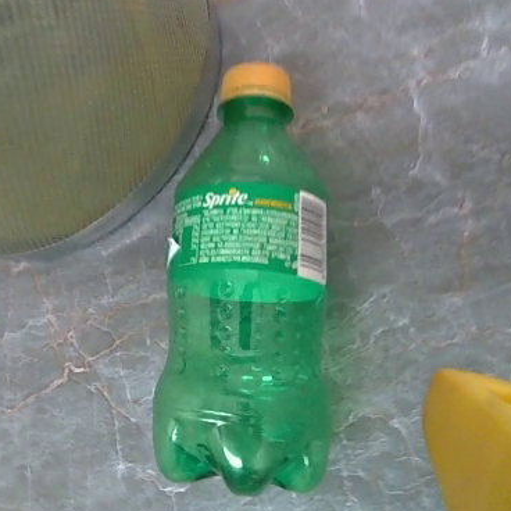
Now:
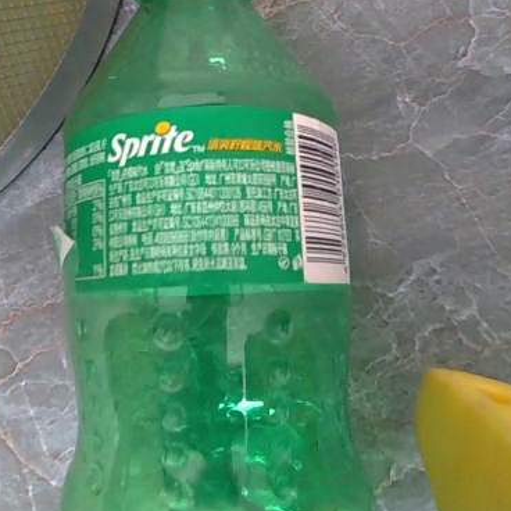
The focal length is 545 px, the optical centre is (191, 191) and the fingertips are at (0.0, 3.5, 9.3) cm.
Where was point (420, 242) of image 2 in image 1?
[378, 277]
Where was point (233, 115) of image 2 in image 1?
[269, 188]
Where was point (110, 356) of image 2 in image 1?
[194, 305]
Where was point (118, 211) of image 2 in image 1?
[206, 231]
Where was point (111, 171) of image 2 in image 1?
[204, 211]
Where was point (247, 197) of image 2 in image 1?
[272, 229]
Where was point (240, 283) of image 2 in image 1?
[264, 271]
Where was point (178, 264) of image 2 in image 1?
[234, 258]
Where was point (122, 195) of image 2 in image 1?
[209, 222]
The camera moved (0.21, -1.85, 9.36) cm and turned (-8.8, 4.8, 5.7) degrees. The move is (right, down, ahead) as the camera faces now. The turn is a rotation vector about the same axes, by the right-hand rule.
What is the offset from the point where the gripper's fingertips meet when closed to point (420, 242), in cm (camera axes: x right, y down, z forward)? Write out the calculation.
Same point in image 1: (378, 277)
Lens distortion: small
With the camera's turn undone = (378, 277) rotated by (8.8, -4.8, -5.7) degrees = (330, 176)
Parallax in x = 330 − 420 = -90 px
Pixels from centre = 330 − 191 = 139 px
Depth = (focal length × move right − pixels from centre × move ahead) ÷ parallax = (545 × 0.21 − 139 × 9.36) ÷ (-90) = (114.45 − 1301.04) ÷ (-90) = -1186.59 ÷ (-90) = 13.2 cm
Right of the camera = (x − centre x) × depth ÷ focal length = (420 − 191) × 13.2 ÷ 545 = 5.5 cm
Down from the camera = (y − centre y) × depth ÷ focal length = (242 − 191) × 13.2 ÷ 545 = 1.2 cm
From the fingertips = (right, down, depth) − fingertips = (5.5, 1.2, 13.2) − (0.0, 3.5, 9.3) = (5.5, -2.3, 3.9) cm
Between the fingers? no
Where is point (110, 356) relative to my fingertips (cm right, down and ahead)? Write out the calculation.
Same point in image 1: (194, 305)
Lens distortion: small
With the camera's turn undone = (194, 305) rotated by (8.8, -4.8, -5.7) degrees = (156, 221)
Parallax in y = 221 − 356 = -135 px
Pixels from centre = 221 − 191 = 30 px
Depth = (focal length × move down − pixels from centre × move ahead) ÷ parallax = (545 × (-1.85) − 30 × 9.36) ÷ (-135) = (-1008.25 − 280.8) ÷ (-135) = -1289.05 ÷ (-135) = 9.5 cm
Right of the camera = (x − centre x) × depth ÷ focal length = (110 − 191) × 9.5 ÷ 545 = -1.4 cm
Down from the camera = (y − centre y) × depth ÷ focal length = (356 − 191) × 9.5 ÷ 545 = 2.9 cm
From the fingertips = (right, down, depth) − fingertips = (-1.4, 2.9, 9.5) − (0.0, 3.5, 9.3) = (-1.4, -0.6, 0.2) cm
Between the fingers? yes
